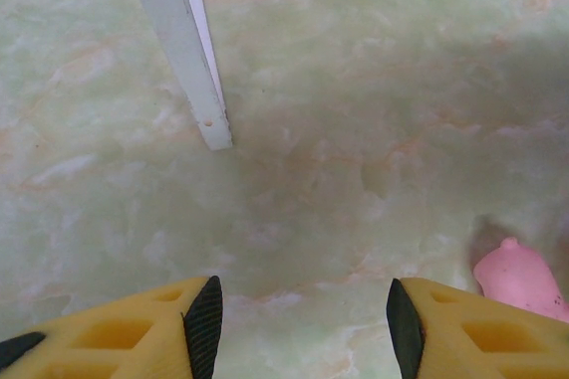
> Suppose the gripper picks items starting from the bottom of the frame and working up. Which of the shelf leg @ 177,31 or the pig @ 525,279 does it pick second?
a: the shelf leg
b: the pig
a
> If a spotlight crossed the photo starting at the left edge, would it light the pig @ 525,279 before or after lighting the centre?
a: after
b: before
a
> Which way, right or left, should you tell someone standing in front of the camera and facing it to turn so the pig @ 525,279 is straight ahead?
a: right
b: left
b
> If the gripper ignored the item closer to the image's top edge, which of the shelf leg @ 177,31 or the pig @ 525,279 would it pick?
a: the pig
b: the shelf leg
a
